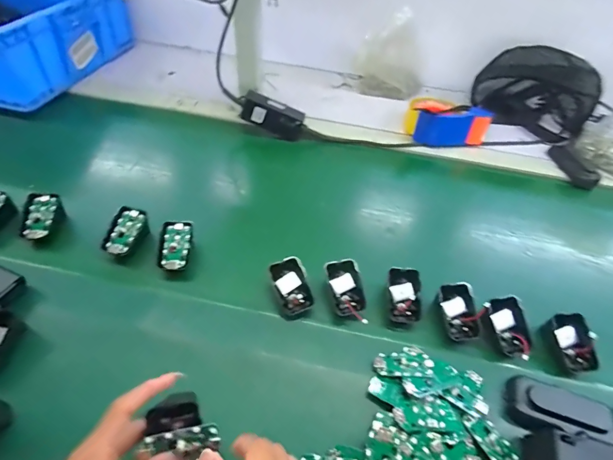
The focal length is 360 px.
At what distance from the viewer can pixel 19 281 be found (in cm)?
42.9

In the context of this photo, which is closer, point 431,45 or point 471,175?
point 471,175

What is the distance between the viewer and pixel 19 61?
0.660m

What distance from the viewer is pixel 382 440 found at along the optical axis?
349 millimetres

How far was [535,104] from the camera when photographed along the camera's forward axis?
0.856 meters

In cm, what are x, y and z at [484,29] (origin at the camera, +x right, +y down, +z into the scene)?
(46.7, -52.6, 94.7)

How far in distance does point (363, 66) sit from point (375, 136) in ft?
0.585

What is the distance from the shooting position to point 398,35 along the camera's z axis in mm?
752

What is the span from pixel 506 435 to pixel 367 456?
163mm

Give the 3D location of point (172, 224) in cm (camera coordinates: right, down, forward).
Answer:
(-18.3, -0.8, 49.3)

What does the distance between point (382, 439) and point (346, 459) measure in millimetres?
41

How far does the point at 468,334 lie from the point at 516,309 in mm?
71

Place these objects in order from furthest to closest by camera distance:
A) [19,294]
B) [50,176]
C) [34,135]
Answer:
[50,176] → [34,135] → [19,294]

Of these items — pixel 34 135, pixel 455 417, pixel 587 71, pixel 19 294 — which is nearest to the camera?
pixel 455 417

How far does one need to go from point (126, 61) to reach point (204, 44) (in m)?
0.198

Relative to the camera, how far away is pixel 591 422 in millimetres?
380

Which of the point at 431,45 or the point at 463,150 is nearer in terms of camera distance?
the point at 463,150

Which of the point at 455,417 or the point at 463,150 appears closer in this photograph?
the point at 455,417

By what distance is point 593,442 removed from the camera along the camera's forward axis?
33.8cm

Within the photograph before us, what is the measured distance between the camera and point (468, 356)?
0.447 metres

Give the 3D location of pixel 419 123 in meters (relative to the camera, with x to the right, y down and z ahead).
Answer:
(0.219, -0.205, 0.699)

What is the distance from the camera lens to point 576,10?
87.8 centimetres

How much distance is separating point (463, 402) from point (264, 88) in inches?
26.43
